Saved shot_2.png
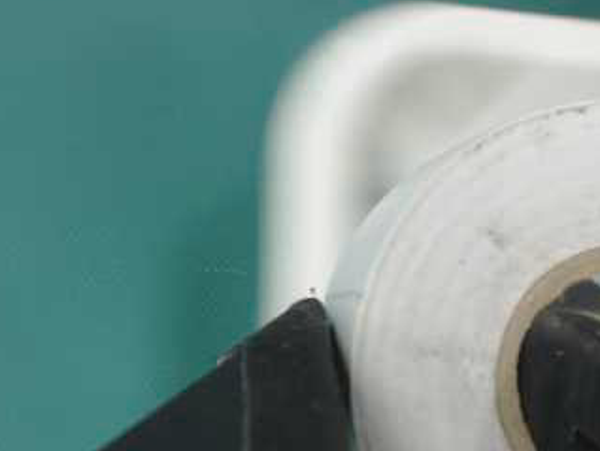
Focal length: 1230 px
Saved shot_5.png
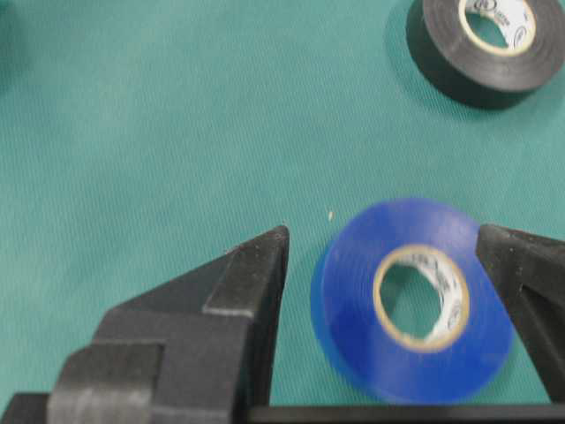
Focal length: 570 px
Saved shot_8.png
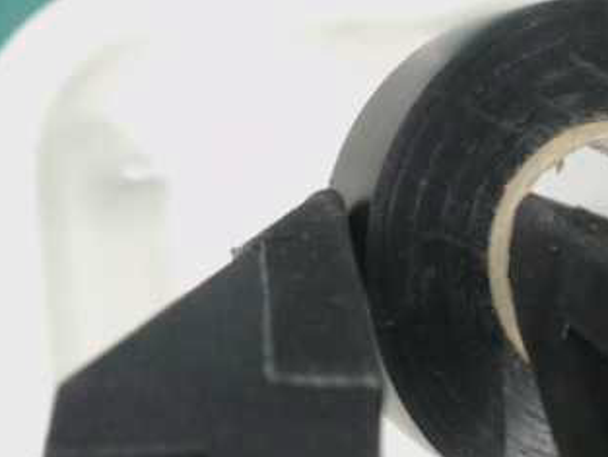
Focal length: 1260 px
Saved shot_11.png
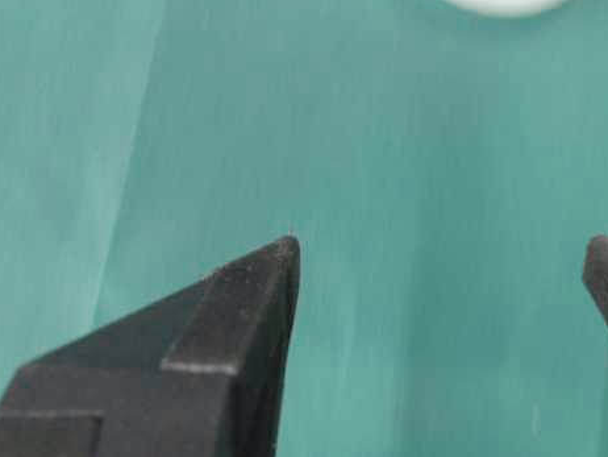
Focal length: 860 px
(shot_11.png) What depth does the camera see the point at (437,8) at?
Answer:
25.1 cm
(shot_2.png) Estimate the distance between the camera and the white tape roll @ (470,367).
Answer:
14.3 cm
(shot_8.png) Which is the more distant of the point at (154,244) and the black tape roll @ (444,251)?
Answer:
The point at (154,244)
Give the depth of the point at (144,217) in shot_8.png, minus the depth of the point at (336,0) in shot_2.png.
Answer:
-5.3 cm
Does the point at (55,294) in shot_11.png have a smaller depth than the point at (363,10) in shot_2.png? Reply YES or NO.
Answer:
YES
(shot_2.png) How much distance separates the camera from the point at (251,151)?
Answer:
26.1 cm
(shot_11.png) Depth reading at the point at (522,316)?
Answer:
23.9 cm
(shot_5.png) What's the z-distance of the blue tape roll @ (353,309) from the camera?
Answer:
20.4 cm
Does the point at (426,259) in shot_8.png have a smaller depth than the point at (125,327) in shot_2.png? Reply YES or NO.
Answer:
YES
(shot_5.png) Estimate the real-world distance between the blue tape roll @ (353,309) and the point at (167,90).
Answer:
11.5 cm
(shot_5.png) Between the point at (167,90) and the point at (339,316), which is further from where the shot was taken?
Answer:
The point at (167,90)
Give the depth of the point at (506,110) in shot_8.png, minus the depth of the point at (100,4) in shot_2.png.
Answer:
-10.4 cm
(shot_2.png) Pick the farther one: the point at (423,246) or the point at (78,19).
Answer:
The point at (78,19)
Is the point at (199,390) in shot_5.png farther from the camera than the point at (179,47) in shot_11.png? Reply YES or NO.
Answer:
NO
